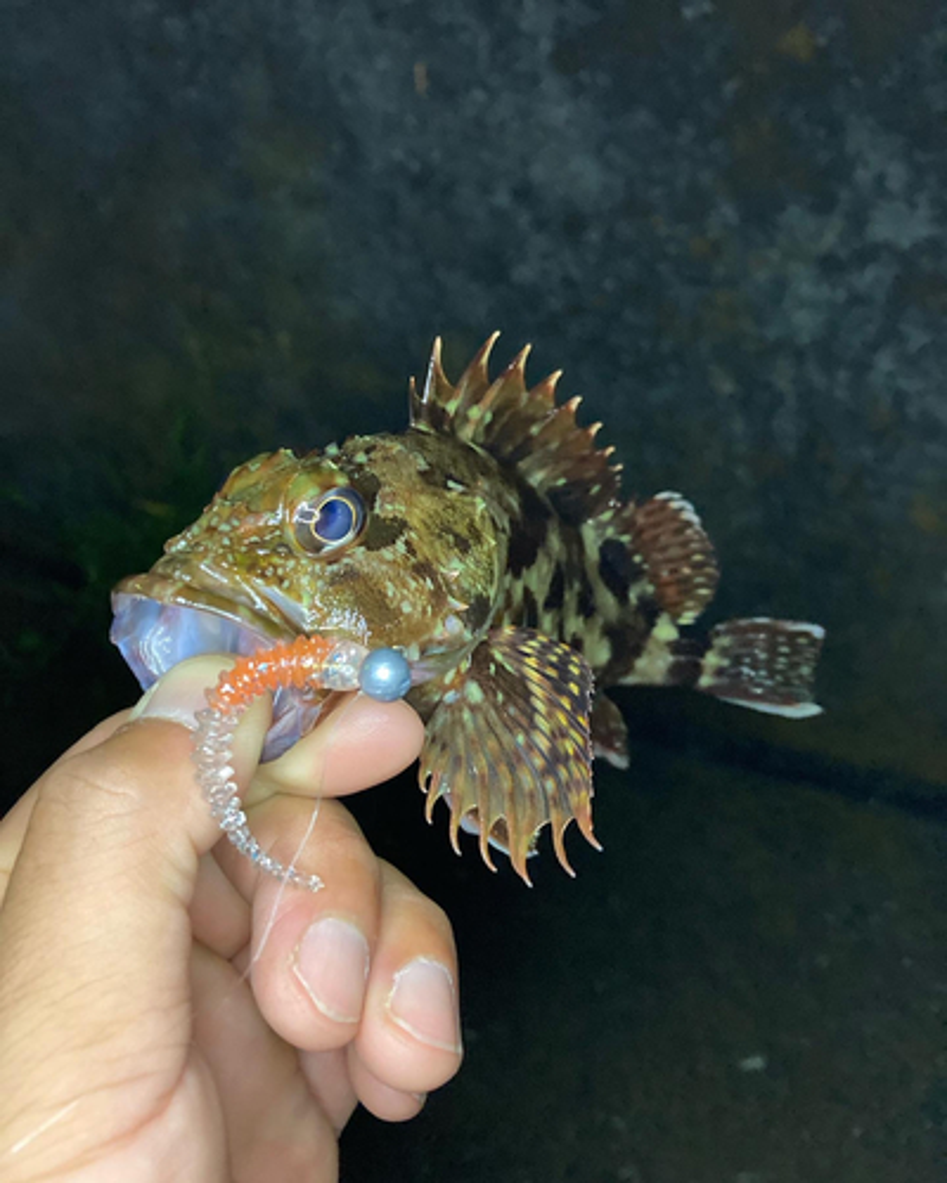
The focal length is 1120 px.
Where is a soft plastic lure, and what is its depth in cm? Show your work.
Position in the image: (268, 680)
Endpoints: (211, 812), (342, 642)
Span in the image = sqrt((342 - 211)**2 + (812 - 642)**2) = 215 px
Physical span ~ 2.8 cm
Depth = focal length * physical span / span in the image = 1120 * 2.8 / 215 = 14.6 cm
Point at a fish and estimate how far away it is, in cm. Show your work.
Position in the image: (467, 597)
Endpoints: (169, 540), (808, 668)
Span in the image = sqrt((808 - 169)**2 + (668 - 540)**2) = 652 px
Physical span ~ 12.3 cm
Depth = focal length * physical span / span in the image = 1120 * 12.3 / 652 = 21.1 cm
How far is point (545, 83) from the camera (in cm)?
28.8
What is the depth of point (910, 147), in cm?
27.4
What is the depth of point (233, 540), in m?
0.18
